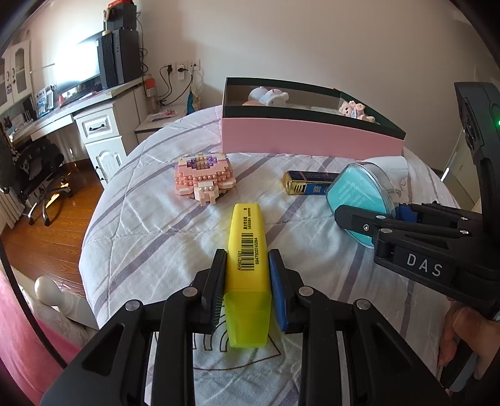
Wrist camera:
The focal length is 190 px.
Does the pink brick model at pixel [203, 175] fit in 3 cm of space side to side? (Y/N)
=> N
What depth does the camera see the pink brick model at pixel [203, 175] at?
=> 5.9 in
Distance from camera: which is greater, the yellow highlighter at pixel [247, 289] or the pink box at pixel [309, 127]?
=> the pink box
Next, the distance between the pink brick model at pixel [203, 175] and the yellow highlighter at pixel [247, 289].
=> 3.8 in
